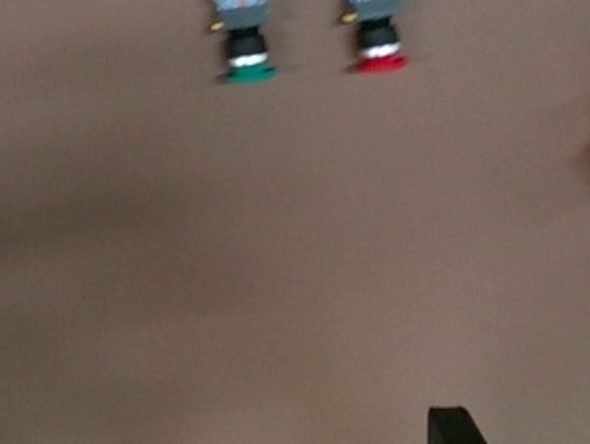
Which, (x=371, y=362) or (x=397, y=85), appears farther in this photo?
(x=371, y=362)

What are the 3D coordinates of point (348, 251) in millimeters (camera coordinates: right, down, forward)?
(42, 23, 625)

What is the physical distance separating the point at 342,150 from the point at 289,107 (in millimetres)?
54

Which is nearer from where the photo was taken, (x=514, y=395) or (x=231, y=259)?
(x=231, y=259)

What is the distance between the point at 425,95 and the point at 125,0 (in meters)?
0.235

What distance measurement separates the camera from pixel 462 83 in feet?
1.903

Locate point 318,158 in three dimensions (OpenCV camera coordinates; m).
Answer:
(0.018, -0.050, 0.592)

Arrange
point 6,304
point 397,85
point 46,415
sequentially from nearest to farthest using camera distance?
1. point 397,85
2. point 6,304
3. point 46,415

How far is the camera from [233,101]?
568mm

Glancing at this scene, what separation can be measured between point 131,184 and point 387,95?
208mm

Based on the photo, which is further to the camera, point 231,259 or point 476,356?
point 476,356

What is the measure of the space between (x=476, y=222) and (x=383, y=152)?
98 millimetres

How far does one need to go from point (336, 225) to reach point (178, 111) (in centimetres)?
15.5

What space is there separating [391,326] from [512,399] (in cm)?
13.4

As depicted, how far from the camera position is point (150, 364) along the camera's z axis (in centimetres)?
64.8

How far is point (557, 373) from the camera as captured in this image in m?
0.690

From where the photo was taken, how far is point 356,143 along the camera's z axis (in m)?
0.590

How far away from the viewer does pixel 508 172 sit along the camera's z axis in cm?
61.2

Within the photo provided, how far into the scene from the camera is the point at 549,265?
647 millimetres

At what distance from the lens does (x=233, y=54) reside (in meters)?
0.530

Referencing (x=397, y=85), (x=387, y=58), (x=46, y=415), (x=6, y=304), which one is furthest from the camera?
(x=46, y=415)

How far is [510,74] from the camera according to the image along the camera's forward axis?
580 mm

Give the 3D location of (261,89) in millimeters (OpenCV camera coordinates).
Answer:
(-25, -100, 567)
